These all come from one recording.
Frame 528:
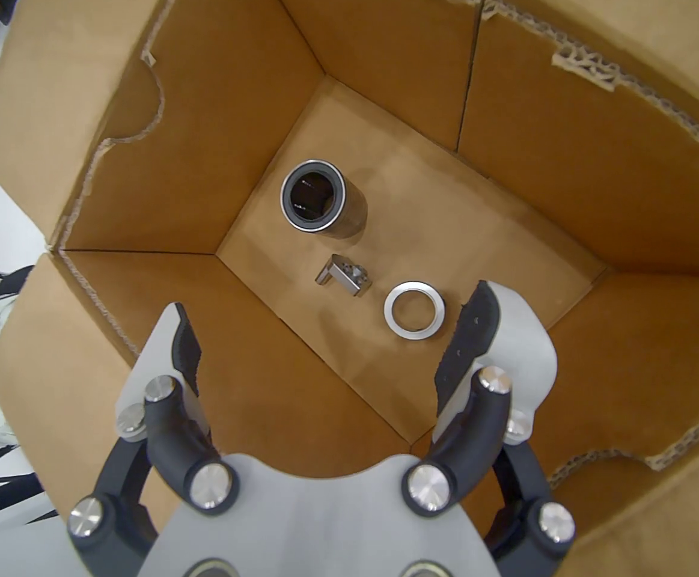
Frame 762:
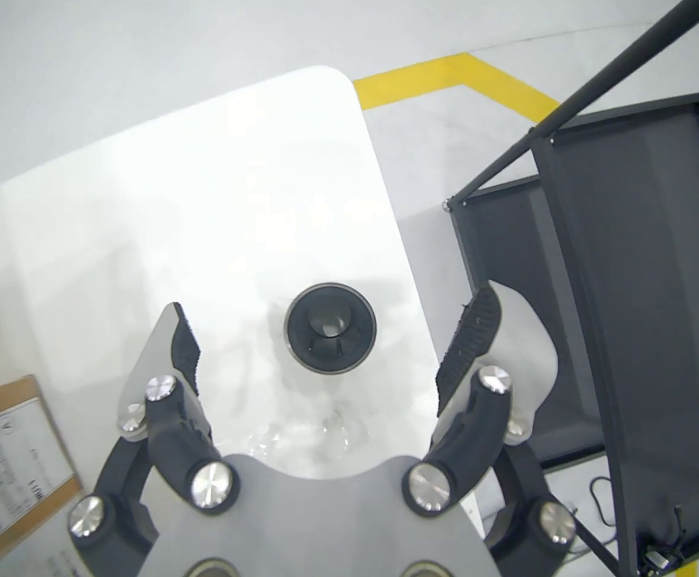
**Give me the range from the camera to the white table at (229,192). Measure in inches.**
8.5 inches.

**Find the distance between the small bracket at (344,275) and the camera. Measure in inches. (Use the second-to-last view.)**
10.0 inches.

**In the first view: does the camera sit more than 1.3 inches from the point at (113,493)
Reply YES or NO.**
YES.

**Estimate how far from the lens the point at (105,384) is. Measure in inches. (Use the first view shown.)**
6.1 inches.

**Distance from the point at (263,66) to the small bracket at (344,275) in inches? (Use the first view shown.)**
7.0 inches.

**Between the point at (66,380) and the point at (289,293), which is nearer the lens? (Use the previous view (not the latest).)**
The point at (66,380).

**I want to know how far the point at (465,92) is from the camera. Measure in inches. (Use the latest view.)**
32.6 inches.

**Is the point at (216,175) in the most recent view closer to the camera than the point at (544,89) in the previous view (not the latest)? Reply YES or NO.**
NO.

